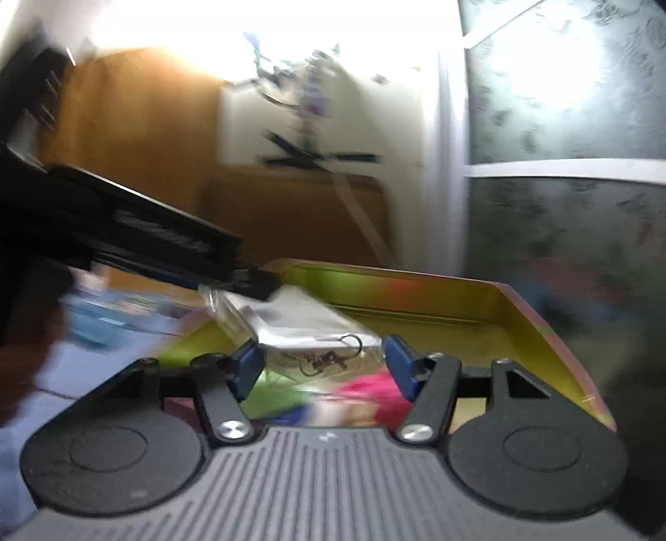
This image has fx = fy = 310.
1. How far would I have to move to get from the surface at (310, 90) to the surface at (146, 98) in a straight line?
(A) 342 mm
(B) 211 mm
A
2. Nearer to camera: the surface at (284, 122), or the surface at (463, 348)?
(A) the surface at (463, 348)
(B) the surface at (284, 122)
A
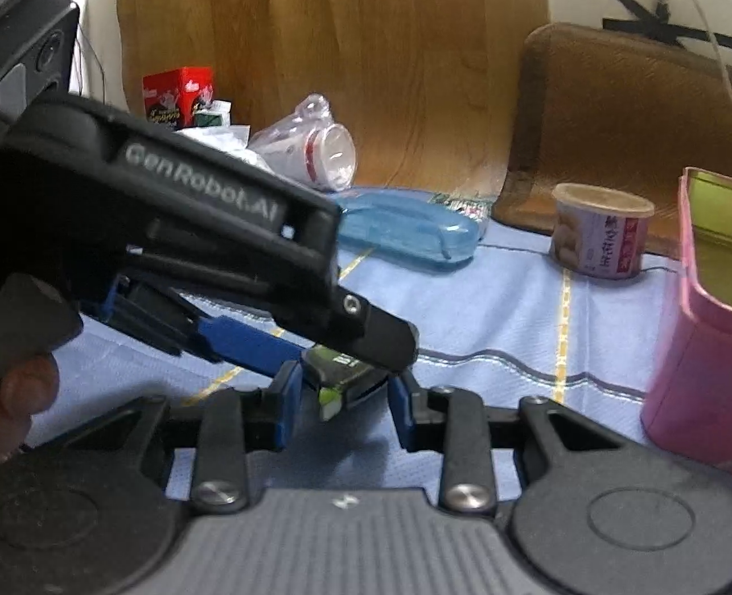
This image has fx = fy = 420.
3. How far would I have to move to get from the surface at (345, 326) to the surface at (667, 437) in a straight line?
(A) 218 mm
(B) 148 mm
B
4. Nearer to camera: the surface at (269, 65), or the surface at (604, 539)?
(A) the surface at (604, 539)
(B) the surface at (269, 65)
A
